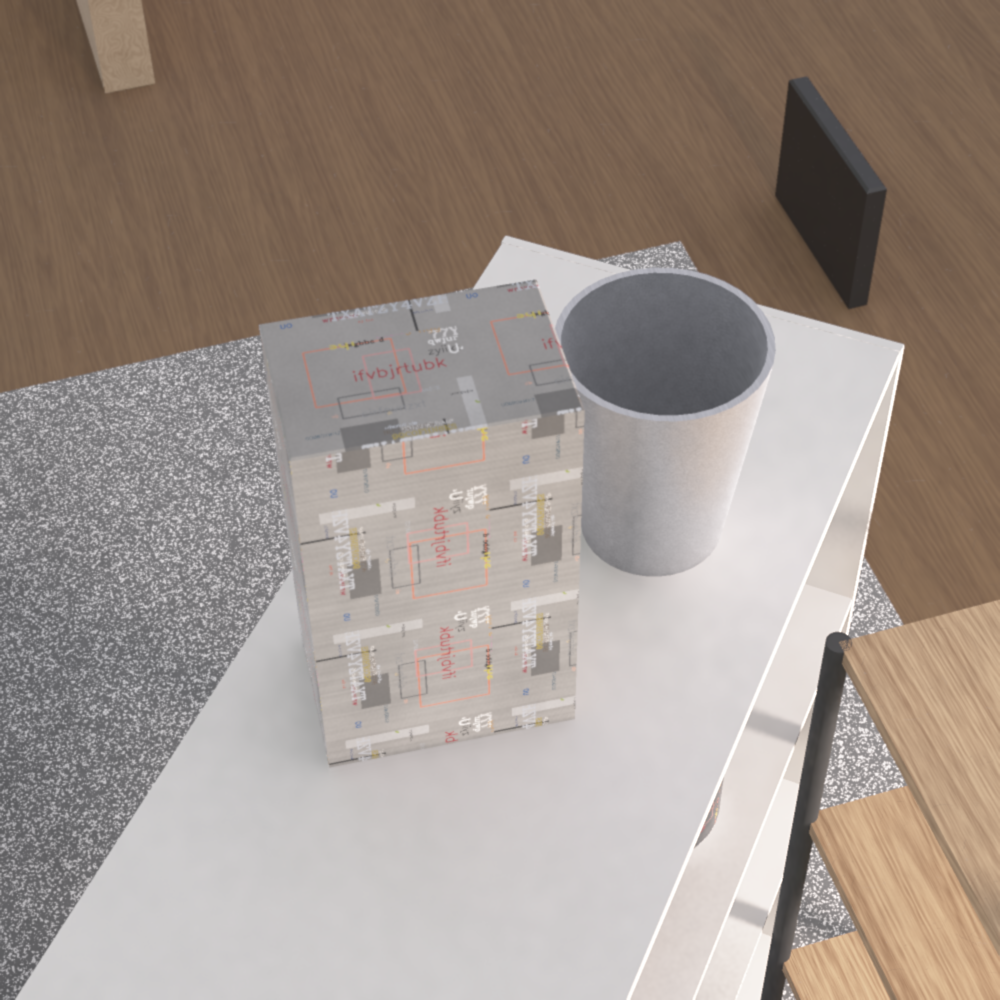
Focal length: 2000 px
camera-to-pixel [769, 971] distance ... 1.15 metres
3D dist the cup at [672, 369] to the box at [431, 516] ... 0.19 metres
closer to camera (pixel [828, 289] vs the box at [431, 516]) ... the box at [431, 516]
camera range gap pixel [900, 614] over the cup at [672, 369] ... 1.73 metres
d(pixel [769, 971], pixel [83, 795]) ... 0.52 metres
